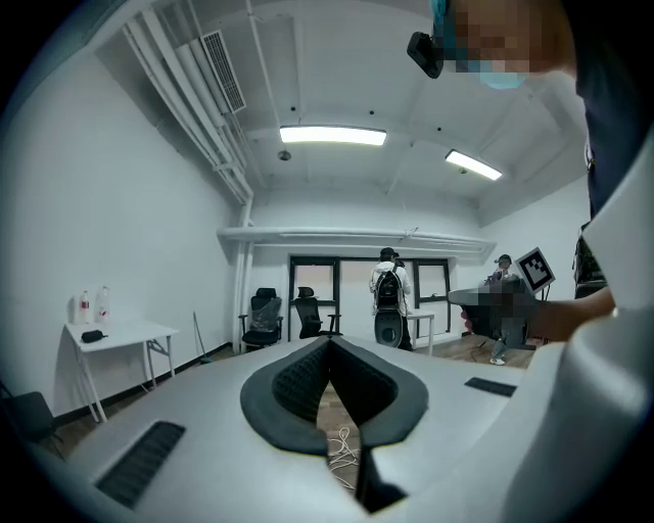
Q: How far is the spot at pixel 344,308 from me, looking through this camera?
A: 3.04 metres
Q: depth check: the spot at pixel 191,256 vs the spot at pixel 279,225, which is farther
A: the spot at pixel 279,225
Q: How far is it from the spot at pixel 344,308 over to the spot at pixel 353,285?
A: 0.51 metres
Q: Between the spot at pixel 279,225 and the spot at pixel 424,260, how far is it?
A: 3.32 metres
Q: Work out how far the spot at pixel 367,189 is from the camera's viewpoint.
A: 3.11 metres
